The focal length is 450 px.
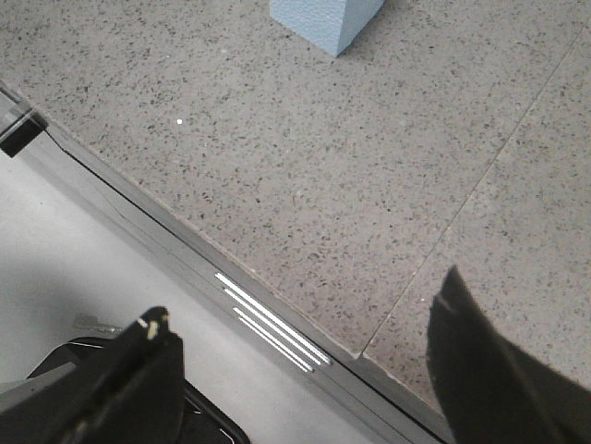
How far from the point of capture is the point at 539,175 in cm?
29.5

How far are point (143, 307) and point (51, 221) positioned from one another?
354 mm

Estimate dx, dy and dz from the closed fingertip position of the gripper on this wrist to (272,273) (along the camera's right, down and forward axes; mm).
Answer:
(-14, 4, 148)

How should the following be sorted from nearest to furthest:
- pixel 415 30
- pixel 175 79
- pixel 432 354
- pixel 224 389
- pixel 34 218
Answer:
pixel 432 354 < pixel 175 79 < pixel 415 30 < pixel 224 389 < pixel 34 218

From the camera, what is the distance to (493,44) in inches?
13.05

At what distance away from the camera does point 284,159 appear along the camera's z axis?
29.2 centimetres

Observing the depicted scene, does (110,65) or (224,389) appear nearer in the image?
(110,65)

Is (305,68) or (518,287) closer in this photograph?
(518,287)

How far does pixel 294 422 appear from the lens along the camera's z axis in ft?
3.44

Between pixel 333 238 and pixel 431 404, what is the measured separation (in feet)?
0.34

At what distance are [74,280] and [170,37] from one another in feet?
3.35

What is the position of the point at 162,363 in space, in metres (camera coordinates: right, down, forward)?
(-0.029, 0.034, 0.103)

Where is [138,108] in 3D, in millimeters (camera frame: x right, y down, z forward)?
(-101, -67, 300)

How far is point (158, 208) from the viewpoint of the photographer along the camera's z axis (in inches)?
11.31

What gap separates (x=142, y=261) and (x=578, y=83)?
3.551 feet

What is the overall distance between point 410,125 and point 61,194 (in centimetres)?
119.2

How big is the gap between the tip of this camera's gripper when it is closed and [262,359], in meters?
1.03

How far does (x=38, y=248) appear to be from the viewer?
1200 mm

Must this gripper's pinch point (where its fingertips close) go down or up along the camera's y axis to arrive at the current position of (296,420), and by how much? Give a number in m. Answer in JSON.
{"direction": "down", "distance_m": 0.446}

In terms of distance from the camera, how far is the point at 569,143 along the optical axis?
0.997ft

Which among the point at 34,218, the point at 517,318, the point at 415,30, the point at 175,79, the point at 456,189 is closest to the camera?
the point at 517,318

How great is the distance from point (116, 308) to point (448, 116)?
1052mm

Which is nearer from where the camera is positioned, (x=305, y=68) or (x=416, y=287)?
(x=416, y=287)

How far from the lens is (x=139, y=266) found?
119.4 centimetres

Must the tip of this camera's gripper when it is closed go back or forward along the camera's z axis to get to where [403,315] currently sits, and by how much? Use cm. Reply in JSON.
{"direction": "forward", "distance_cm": 14.2}

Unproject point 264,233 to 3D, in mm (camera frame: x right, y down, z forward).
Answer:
(-17, 13, 273)

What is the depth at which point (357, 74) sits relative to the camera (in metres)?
0.32
